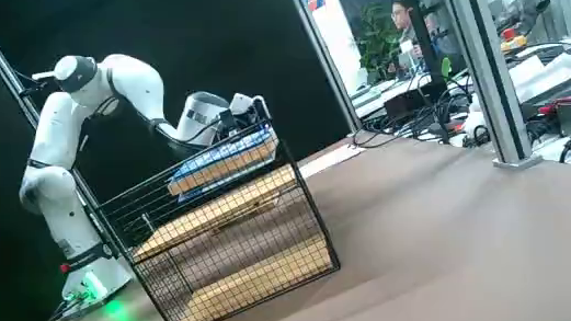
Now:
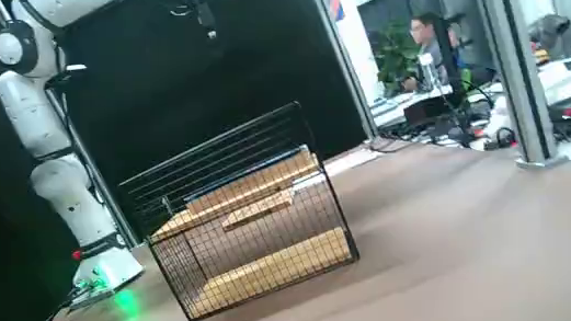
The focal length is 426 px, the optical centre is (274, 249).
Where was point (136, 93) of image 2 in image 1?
hidden
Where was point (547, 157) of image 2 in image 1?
[522, 157]
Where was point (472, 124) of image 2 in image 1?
[452, 117]
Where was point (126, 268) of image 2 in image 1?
[115, 278]
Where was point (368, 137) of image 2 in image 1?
[351, 130]
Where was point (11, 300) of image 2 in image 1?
[1, 318]
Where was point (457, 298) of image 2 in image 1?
[434, 312]
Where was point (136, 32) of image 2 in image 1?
[111, 35]
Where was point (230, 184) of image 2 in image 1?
[209, 202]
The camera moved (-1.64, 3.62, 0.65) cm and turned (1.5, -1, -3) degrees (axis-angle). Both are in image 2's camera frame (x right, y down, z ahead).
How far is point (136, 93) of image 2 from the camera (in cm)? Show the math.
In image 1: hidden, so can't triangulate
Depth ≈ 170.5 cm
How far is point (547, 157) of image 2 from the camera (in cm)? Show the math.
In image 1: (522, 157)
Lens distortion: small
Without the rotation = (522, 157) rotated by (-1.5, 1, 3) degrees = (535, 181)
Disparity in y = 181 - 157 = 24 px
Pixels from centre = 181 - 249 = -68 px
Depth = (focal length · move down - pixels from centre · move ahead) / disparity = (426 · 3.62 - (-68) · 0.65) / 24 = (1542.12 - (-44.2)) / 24 = 1586.32 / 24 = 66.1 cm
